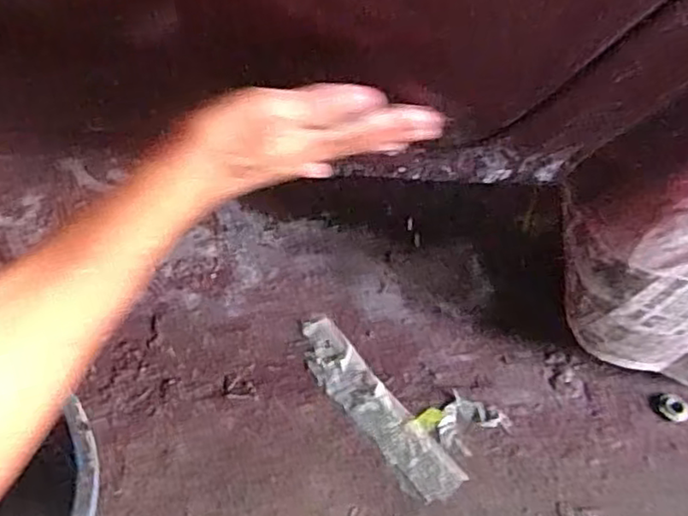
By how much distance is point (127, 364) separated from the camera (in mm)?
754

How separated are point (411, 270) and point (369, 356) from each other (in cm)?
13.6

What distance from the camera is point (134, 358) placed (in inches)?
29.91

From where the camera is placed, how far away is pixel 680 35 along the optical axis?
38.9cm

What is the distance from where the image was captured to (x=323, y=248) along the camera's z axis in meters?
0.874

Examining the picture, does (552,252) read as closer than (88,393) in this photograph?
No

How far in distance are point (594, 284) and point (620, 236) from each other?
0.076m

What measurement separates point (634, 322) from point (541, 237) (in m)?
0.223

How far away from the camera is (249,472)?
2.237 feet

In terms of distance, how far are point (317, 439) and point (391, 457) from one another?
0.262 feet

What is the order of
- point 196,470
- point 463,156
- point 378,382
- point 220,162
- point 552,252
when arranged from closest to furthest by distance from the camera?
point 220,162 < point 463,156 < point 196,470 < point 378,382 < point 552,252

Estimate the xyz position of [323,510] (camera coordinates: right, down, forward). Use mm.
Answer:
(-21, 253, 663)

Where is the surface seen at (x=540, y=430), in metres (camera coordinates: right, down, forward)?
(0.212, 0.187, 0.731)

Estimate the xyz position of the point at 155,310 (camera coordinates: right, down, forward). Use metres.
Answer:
(-0.232, 0.065, 0.799)

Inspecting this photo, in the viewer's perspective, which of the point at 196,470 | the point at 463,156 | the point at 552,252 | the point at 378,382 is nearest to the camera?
the point at 463,156

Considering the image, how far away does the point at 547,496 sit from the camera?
683 millimetres

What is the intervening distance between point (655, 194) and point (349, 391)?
383 mm

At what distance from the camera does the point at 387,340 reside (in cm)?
80.0

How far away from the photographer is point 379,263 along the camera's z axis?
864 mm

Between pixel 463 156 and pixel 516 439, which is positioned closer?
pixel 463 156

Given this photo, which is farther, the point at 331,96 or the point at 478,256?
the point at 478,256

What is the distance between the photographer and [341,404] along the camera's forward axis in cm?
74.1

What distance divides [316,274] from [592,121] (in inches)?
17.85
